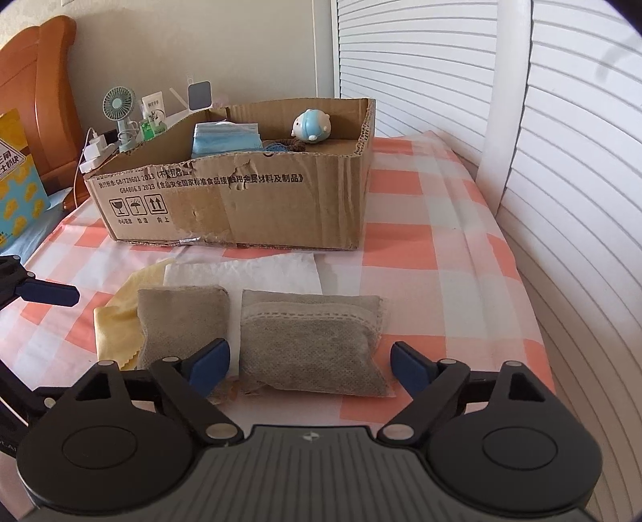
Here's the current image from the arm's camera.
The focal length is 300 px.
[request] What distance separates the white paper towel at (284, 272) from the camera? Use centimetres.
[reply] 21 cm
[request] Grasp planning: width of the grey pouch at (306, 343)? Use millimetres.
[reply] 67 mm
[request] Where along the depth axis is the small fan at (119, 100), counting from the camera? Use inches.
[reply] 24 in
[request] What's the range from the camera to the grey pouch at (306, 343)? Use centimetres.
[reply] 14 cm
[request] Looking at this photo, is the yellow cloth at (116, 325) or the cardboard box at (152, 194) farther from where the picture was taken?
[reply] The cardboard box
